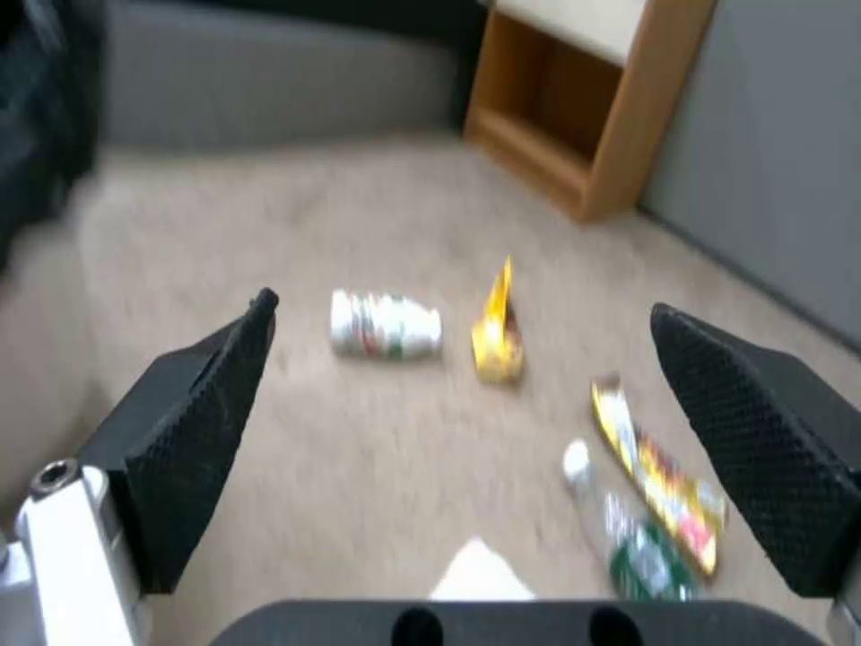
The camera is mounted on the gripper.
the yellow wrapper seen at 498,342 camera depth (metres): 0.568
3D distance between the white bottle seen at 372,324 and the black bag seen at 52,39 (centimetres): 34.7
